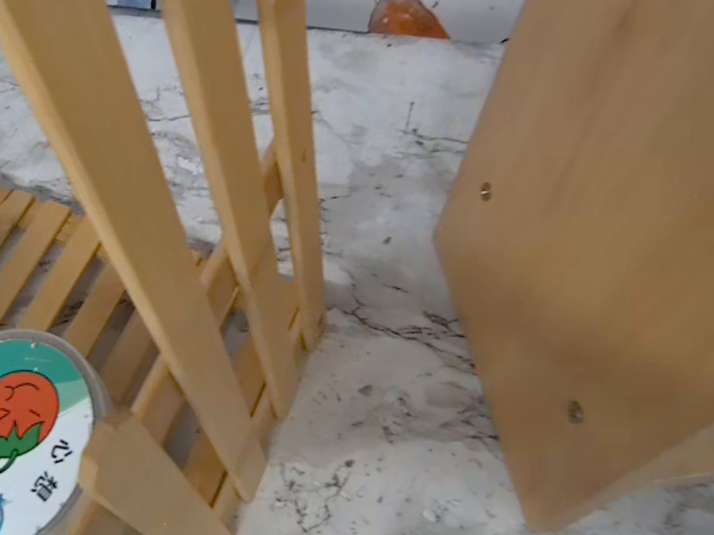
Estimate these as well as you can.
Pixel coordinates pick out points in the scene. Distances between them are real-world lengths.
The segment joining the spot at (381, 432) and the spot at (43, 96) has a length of 10.3 inches.
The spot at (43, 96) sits 3.4 inches from the camera.
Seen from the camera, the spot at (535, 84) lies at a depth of 10.3 inches.
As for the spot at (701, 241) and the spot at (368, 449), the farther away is the spot at (368, 449).
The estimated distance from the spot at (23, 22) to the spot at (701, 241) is 6.9 inches.
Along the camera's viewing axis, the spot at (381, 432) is 12.7 inches out.
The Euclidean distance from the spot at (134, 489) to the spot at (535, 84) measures 7.8 inches.
